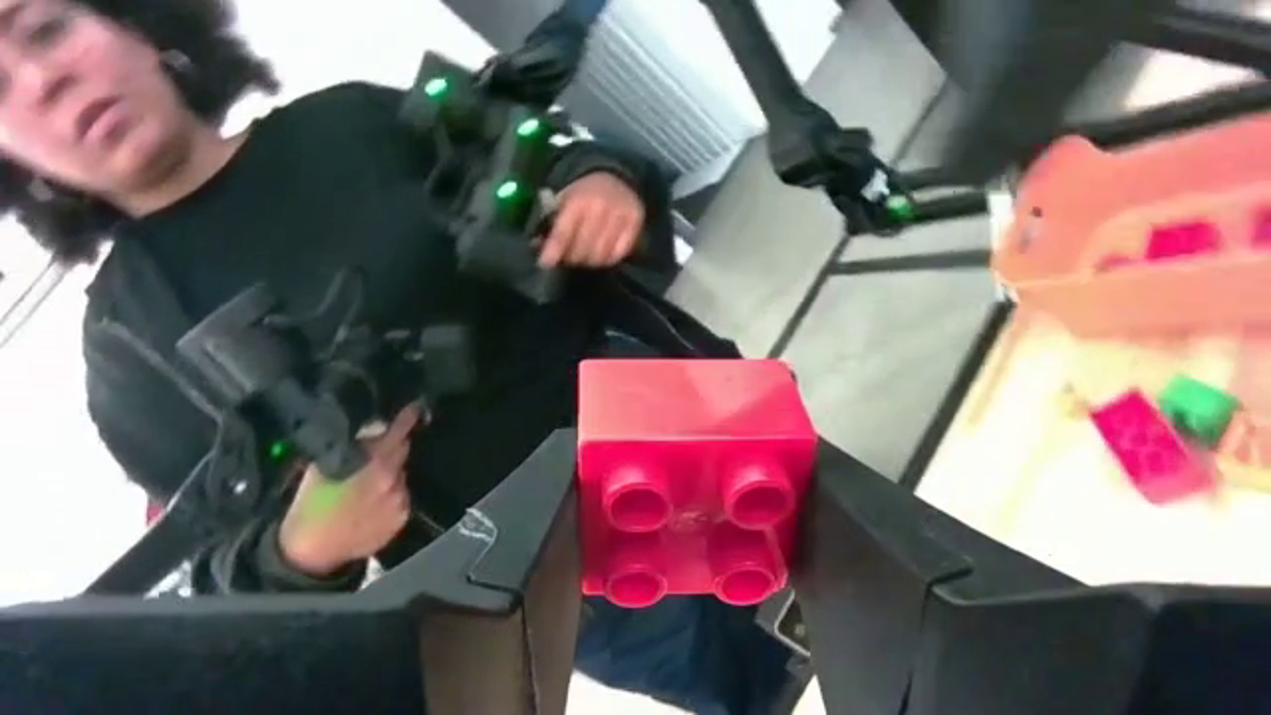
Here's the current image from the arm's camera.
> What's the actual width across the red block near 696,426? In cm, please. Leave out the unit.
3.1
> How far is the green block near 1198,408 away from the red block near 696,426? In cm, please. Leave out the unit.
40.0
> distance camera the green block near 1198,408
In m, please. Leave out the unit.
0.349
